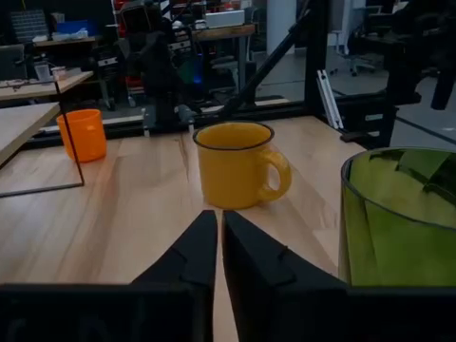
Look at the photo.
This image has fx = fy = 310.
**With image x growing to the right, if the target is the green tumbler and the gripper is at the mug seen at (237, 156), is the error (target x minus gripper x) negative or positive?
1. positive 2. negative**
1

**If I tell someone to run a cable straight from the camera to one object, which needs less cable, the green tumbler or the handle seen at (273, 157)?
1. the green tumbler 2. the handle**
1

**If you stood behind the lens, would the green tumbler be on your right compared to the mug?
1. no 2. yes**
2

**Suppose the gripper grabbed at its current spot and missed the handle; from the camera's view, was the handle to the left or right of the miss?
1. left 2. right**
2

